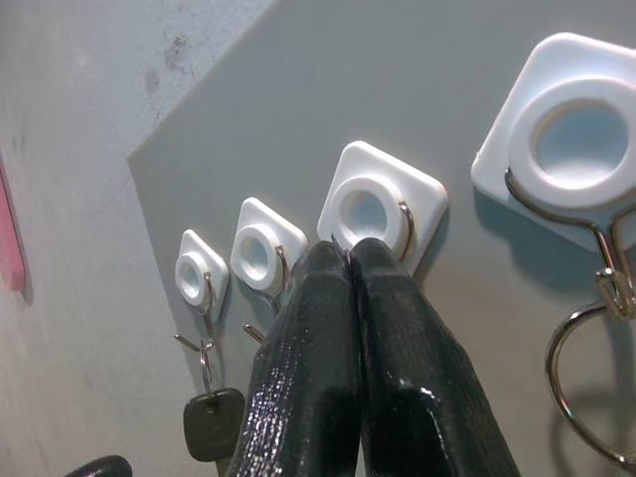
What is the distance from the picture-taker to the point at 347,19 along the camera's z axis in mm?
133

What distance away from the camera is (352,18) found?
0.432 ft

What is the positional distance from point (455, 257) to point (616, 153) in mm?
47

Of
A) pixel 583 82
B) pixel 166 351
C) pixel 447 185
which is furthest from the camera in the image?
pixel 166 351

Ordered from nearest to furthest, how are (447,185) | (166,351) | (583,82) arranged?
(583,82) → (447,185) → (166,351)

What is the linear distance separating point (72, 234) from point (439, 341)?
393 millimetres

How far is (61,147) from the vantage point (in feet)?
1.15

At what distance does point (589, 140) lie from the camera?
0.09m

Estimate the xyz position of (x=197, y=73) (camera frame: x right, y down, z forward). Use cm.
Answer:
(-6.1, -8.1, 20.4)

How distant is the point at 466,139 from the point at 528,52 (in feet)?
0.08

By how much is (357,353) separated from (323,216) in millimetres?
89

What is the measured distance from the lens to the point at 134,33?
24.1 cm

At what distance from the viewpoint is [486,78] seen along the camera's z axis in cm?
10.5

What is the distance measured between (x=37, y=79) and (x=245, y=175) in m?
0.31

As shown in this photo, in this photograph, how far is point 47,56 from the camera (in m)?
0.34

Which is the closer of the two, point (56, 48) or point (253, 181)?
point (253, 181)

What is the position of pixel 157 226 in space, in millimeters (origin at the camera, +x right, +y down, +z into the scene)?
(-98, -4, 247)

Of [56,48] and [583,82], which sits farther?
[56,48]

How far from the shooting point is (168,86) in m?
0.23

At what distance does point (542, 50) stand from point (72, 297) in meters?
0.44

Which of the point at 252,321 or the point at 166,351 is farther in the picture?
the point at 166,351

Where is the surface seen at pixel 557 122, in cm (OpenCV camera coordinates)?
(5.5, -2.5, 9.2)

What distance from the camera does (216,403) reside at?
194 mm
